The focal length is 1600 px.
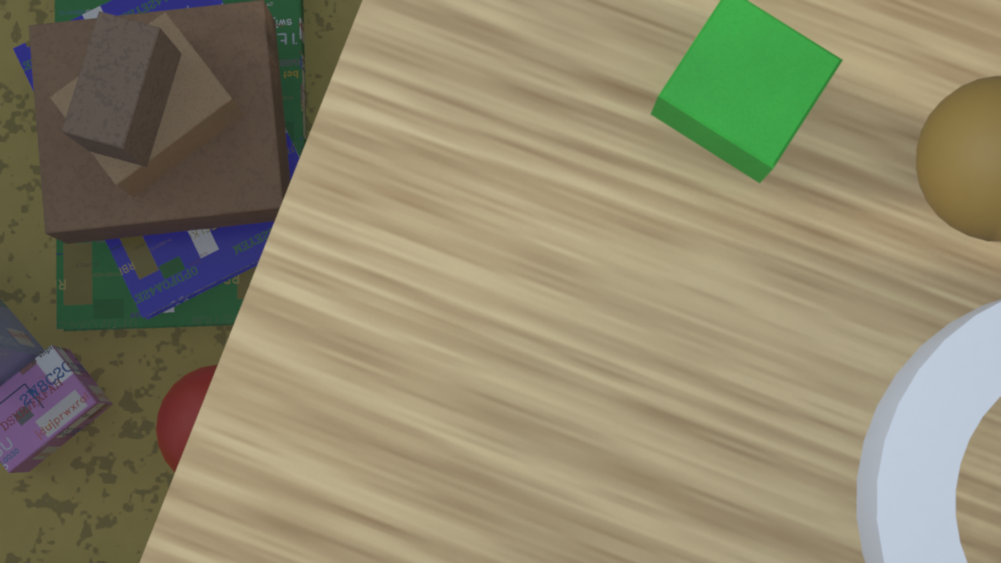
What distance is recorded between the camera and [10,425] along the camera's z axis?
991mm

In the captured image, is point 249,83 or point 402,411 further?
point 249,83

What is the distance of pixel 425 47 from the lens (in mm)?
440

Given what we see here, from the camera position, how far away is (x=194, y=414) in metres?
0.964

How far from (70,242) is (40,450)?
5.15 inches

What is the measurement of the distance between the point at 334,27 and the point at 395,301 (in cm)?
65.6

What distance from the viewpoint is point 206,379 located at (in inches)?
38.39

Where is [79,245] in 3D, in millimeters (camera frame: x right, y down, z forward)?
(-270, -23, 1028)

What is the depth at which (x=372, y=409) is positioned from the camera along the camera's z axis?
42.9 cm

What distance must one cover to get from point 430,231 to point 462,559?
8.8 centimetres

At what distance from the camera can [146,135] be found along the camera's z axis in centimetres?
90.2

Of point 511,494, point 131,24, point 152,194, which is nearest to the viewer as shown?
point 511,494

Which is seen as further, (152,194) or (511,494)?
(152,194)

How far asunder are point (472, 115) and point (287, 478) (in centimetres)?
11.0

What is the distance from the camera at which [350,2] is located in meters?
1.062

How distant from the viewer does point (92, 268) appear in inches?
40.42

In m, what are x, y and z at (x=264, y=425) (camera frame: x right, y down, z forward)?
(-0.063, 0.039, 0.429)
